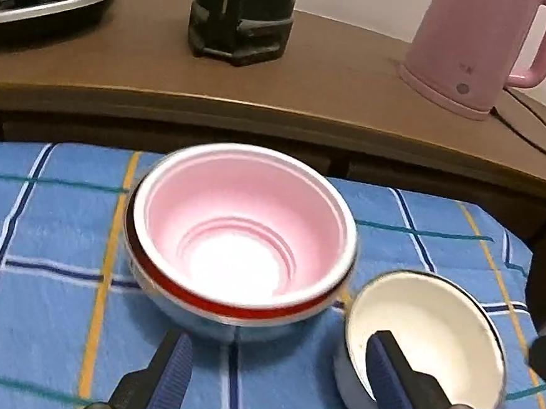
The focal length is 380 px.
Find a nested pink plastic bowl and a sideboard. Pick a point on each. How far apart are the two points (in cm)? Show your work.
Nested pink plastic bowl: pixel (242, 210), depth ≈ 25.1 cm
Sideboard: pixel (123, 73), depth ≈ 30.7 cm
Difference in the image plane ≈ 17.7 cm
Depth difference = 30.7 - 25.1 = 5.6 cm
Total distance = √(difference in the image plane² + depth difference²) = √(17.7² + 5.6²) = 18.6 cm
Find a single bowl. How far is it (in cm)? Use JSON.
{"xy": [429, 340], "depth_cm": 22.8}
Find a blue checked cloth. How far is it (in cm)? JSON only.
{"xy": [18, 330], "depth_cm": 18.3}
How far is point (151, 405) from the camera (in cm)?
8.1
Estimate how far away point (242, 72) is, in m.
0.354
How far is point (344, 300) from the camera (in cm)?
25.5
